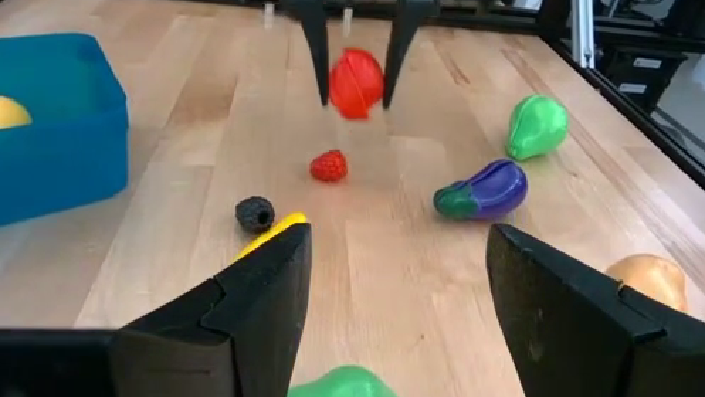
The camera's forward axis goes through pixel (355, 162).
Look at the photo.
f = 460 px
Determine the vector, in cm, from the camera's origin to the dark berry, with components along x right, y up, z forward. (-6.0, -3.2, 27.8)
